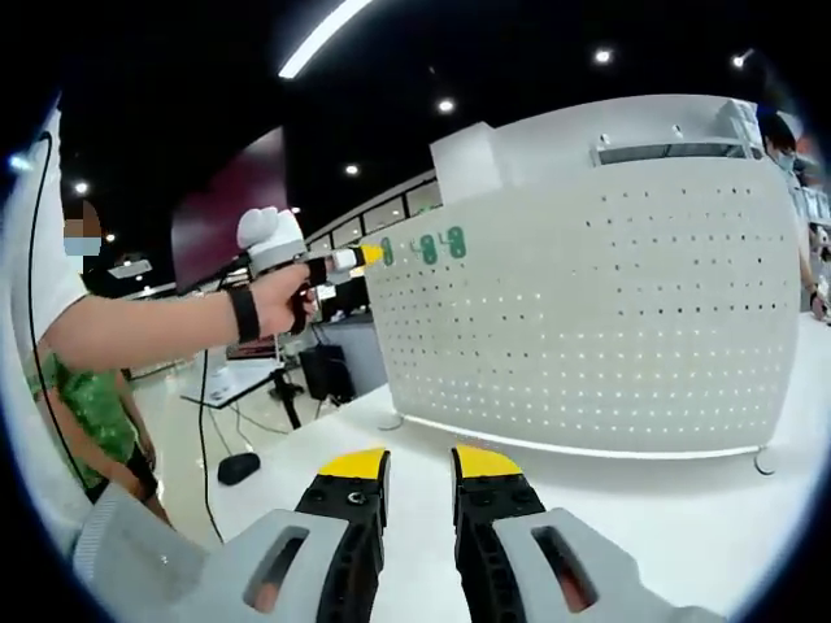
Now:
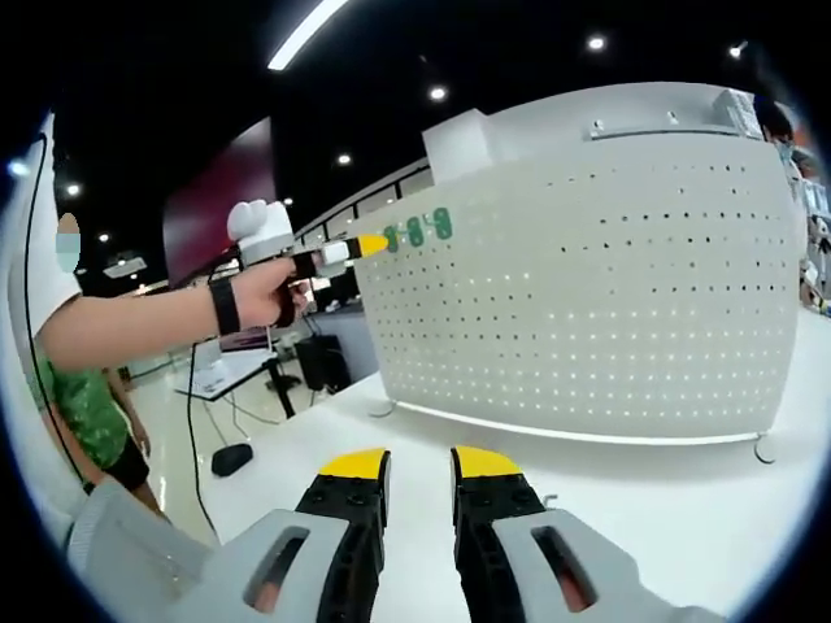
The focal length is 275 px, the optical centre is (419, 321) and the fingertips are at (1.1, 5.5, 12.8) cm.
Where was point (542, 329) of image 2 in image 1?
[550, 347]
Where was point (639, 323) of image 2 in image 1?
[644, 343]
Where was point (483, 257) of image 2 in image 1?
[495, 277]
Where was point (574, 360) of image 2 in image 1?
[582, 378]
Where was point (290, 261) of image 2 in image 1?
[304, 267]
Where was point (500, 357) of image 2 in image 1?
[509, 374]
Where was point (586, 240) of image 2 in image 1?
[593, 262]
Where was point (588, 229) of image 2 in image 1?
[596, 251]
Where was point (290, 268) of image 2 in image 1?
[304, 273]
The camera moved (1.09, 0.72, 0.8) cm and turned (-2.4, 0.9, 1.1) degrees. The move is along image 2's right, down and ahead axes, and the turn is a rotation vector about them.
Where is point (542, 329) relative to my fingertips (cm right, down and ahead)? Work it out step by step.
Same point in image 1: (550, 347)
Lens distortion: small
Without the rotation = (550, 347) rotated by (2.4, -0.9, -1.1) degrees = (545, 333)
Shift in y = 333 - 329 = 4 px, too small to triangulate
Depth ~ 31.5 cm
Right of the camera ~ 15.0 cm
Down from the camera ~ 0.9 cm
Offset = (right, down, depth) - fingertips = (15.0, 0.9, 31.5) - (1.1, 5.5, 12.8) = (13.9, -4.6, 18.7) cm
Between the fingers? no
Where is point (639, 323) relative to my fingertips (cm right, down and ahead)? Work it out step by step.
Same point in image 1: (644, 343)
Lens distortion: too large to triangulate
Depth ~ 23.3 cm
Right of the camera ~ 24.3 cm
Down from the camera ~ 0.3 cm
Offset = (right, down, depth) - fingertips = (24.3, 0.3, 23.3) - (1.1, 5.5, 12.8) = (23.2, -5.2, 10.5) cm
Between the fingers? no
